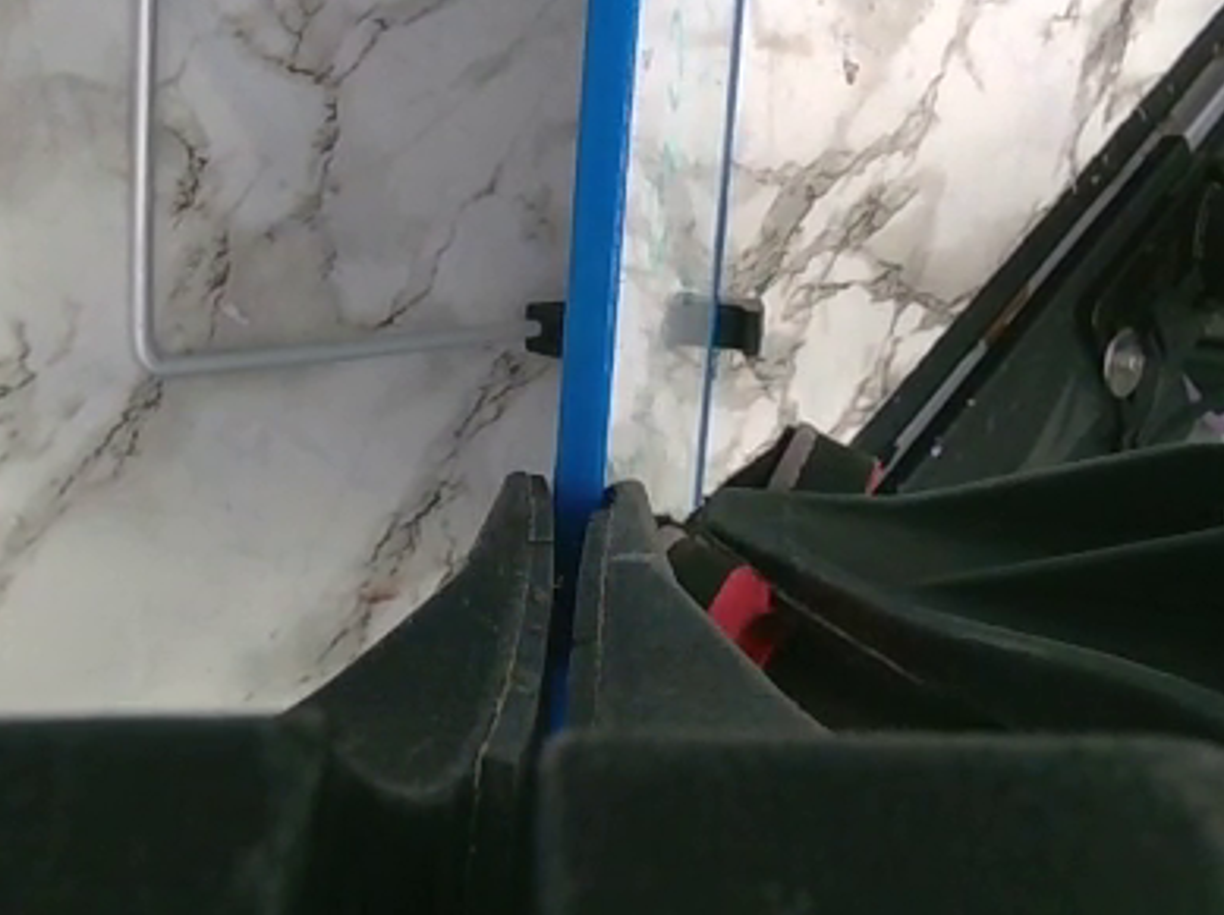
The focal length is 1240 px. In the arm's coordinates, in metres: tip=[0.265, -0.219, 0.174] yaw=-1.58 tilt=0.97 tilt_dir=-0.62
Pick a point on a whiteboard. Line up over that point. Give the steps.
Whiteboard: pixel (602, 55)
Where the gripper would land: (143, 367)
Gap right in the picture ~ -0.004 m
Gap up in the picture ~ 0.053 m
Picture right, in the arm's axes = (cos(yaw), sin(yaw)) = (cos(-1.58), sin(-1.58)) = (-0.009, -1.000)
Picture up, in the arm's axes = (-sin(yaw), cos(yaw)) = (1.000, -0.009)
Move = gap right * picture right + gap up * picture up = -0.004 * (-0.009, -1.000) + 0.053 * (1.000, -0.009) = (0.053, 0.004) m
Target = tip + move = (0.265, -0.219) + (0.053, 0.004) = (0.318, -0.215) m
Length of the move = sqrt(0.053**2 + 0.004**2) = 0.053 m
Lined up to begin with (within 0.02 m)? 0.053 >= 0.02, so no
